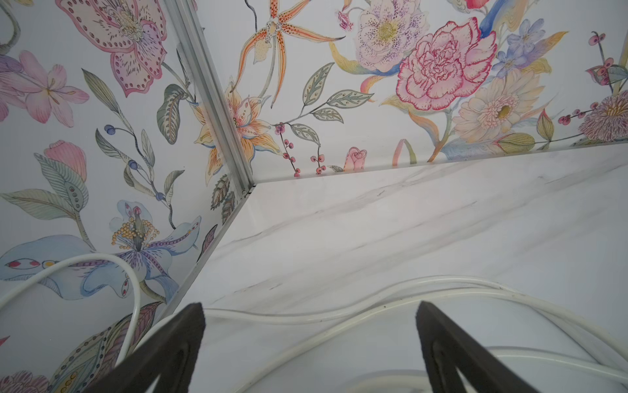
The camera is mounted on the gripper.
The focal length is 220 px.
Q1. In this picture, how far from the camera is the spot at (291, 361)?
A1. 19.5 centimetres

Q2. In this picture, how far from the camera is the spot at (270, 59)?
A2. 42.1 centimetres

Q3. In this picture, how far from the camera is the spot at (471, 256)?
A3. 24.4 centimetres

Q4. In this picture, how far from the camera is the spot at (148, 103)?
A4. 34.4 centimetres

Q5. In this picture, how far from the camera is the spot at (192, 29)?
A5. 39.7 centimetres

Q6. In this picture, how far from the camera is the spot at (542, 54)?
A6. 36.0 centimetres

